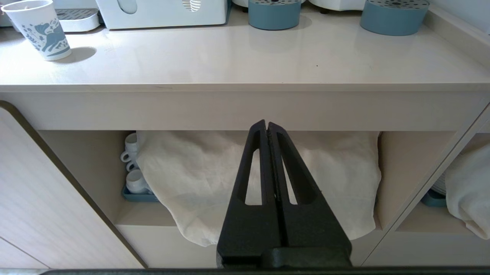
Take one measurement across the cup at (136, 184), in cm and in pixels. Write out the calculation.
True size ~ 7.6 cm
Opposite edges: (130, 172), (141, 193)
Size in pixels = sqrt((141 - 130)**2 + (193 - 172)**2) = 24 px
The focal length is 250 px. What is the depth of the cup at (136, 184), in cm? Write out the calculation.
Distance = focal length * true size / size in pixels = 250 * 7.6 / 24 = 79.2 cm
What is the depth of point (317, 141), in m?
0.672
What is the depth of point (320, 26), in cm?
55.3
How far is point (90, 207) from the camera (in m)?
0.649
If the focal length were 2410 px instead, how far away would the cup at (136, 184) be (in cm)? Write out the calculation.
Distance = focal length * true size / size in pixels = 2410 * 7.6 / 24 = 763.2 cm
